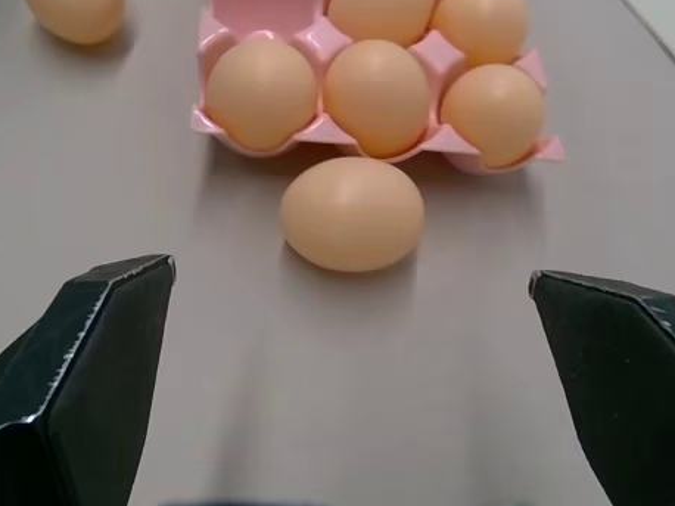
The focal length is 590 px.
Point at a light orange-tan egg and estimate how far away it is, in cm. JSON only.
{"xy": [261, 90], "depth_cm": 19.3}
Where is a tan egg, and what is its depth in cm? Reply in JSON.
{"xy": [354, 210], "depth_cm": 18.5}
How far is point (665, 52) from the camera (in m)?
0.303
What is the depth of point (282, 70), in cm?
19.6
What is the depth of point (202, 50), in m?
0.212
